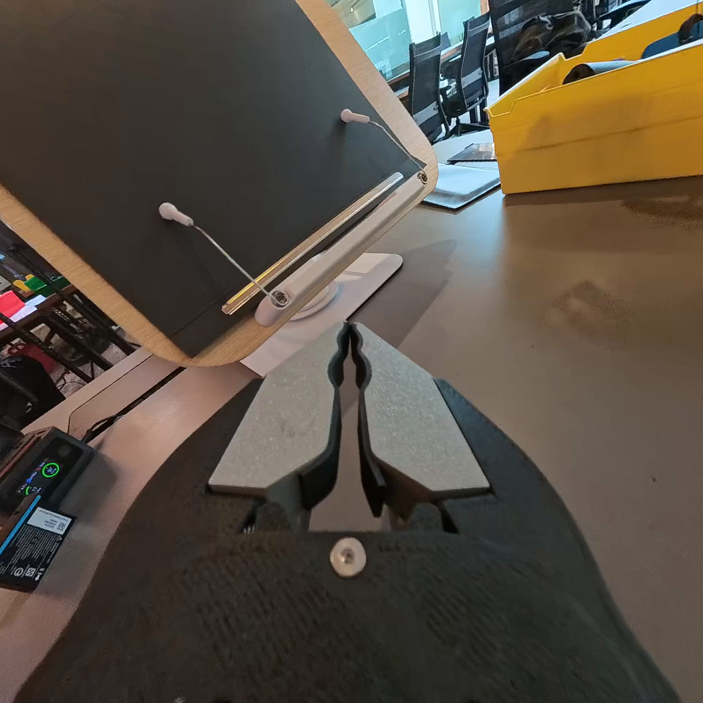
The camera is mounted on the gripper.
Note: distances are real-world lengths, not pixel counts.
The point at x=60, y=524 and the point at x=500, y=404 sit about 35 centimeters from each other.
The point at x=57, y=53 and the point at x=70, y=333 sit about 241 centimeters from each other.
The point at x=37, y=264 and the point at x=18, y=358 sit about 71 centimeters from each other.
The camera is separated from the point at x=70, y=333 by 193 centimeters.
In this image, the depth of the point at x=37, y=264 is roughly 124 centimeters.
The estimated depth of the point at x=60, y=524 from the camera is 24 centimeters.
